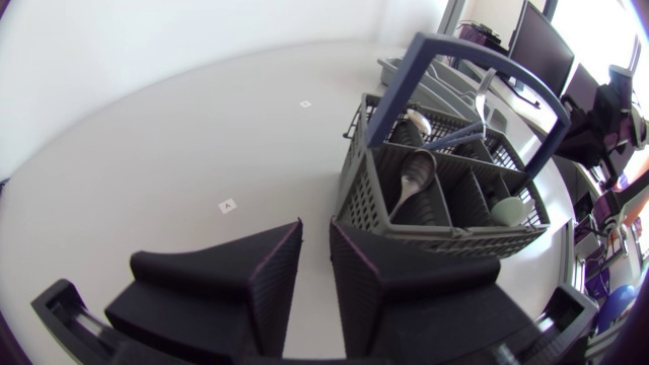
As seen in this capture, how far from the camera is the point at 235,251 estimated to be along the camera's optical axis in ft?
0.187

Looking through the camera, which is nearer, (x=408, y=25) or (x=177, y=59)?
(x=177, y=59)

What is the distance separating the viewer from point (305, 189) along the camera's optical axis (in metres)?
0.279

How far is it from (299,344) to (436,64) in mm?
764

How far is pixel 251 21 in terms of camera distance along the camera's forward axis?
1.582ft

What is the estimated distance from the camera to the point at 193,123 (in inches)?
12.95

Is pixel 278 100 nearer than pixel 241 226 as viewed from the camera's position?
No

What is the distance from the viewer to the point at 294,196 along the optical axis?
10.63 inches

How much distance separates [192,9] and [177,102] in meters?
0.221

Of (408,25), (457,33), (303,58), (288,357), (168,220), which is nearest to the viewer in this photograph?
(288,357)

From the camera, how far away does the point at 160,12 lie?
0.311m

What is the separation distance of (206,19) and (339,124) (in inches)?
15.18

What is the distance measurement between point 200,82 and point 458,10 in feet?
3.150

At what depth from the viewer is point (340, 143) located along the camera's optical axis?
34.3cm

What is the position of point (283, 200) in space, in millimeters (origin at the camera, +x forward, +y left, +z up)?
(264, 37, -40)

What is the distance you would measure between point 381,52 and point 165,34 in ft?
2.147

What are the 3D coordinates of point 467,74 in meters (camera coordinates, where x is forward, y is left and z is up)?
(1.065, -0.905, 0.539)

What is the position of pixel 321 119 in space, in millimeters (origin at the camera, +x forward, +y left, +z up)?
(379, -11, 78)

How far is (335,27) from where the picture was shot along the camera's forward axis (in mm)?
676

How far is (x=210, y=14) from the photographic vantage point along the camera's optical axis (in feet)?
1.302

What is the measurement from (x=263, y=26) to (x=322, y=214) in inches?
20.14

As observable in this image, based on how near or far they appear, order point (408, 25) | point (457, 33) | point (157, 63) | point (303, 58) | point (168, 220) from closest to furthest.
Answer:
point (168, 220) → point (157, 63) → point (303, 58) → point (408, 25) → point (457, 33)
